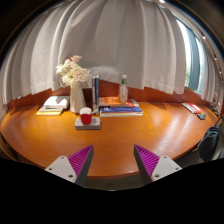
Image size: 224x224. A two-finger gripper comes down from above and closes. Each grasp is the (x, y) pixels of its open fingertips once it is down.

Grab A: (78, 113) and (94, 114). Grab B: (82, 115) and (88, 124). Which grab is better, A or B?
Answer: A

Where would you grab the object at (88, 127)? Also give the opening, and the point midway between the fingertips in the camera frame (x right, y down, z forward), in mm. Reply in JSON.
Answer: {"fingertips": [[77, 116], [94, 114]], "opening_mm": 89, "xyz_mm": [-133, 19, 435]}

